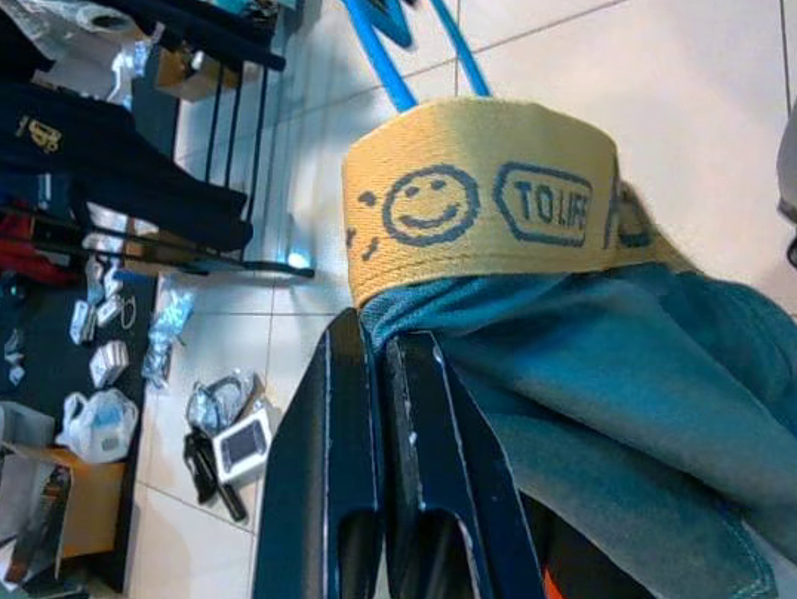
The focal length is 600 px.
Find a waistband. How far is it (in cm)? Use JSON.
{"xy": [488, 205], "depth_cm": 9.9}
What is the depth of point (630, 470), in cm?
12.6
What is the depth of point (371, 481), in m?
0.071
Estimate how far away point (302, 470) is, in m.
0.072
